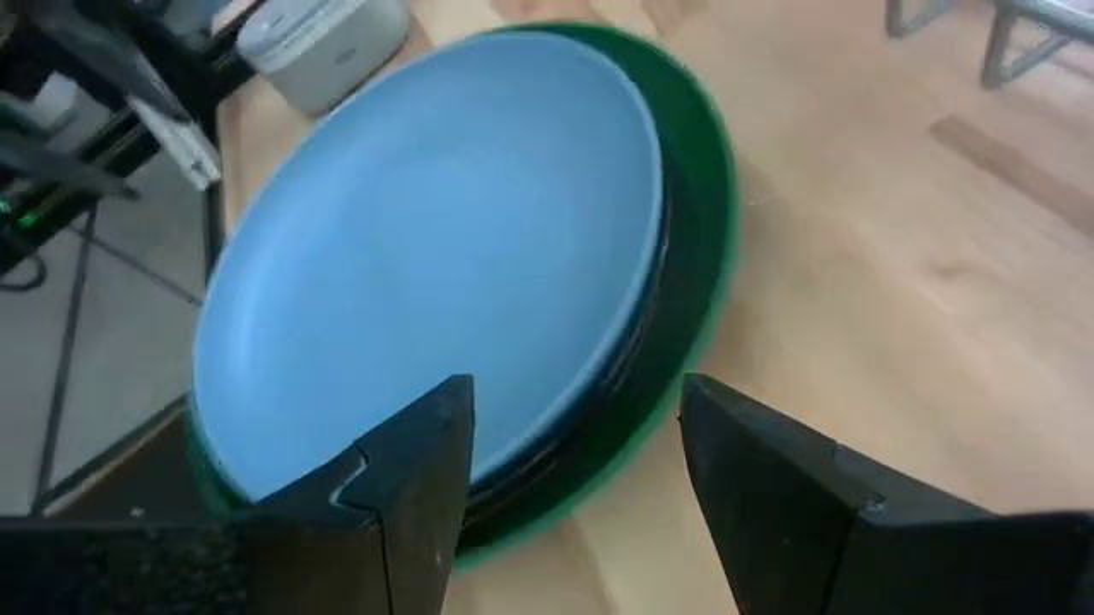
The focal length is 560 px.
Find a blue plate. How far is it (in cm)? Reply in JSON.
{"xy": [438, 255], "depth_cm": 22.4}
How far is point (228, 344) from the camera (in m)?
0.225
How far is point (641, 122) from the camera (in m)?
0.174
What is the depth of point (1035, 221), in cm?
16.8
